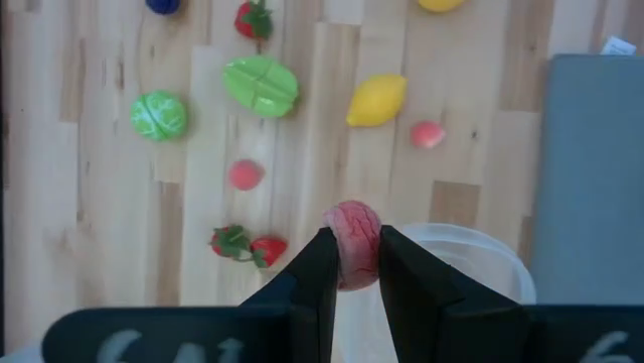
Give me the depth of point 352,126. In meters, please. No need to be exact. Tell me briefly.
0.33 metres from the camera.
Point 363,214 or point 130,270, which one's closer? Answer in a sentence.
Point 363,214 sits closer.
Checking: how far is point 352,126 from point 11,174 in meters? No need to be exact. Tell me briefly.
Approximately 0.40 metres.
